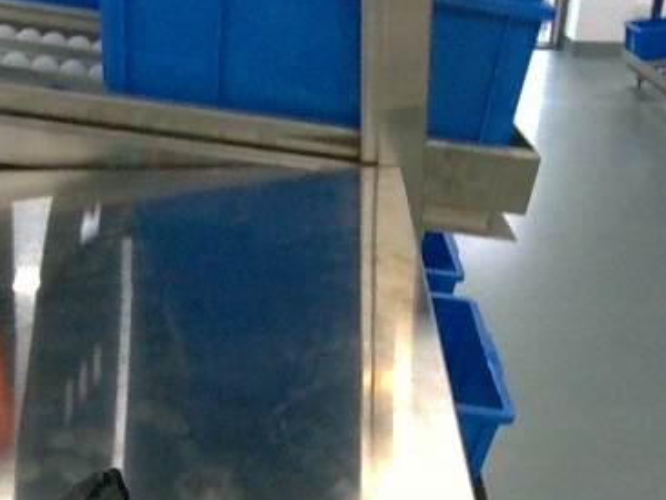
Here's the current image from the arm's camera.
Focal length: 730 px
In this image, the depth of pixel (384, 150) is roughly 74.1 cm.
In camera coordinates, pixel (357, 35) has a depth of 78.4 cm.
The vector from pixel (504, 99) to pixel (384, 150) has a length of 16.4 cm.
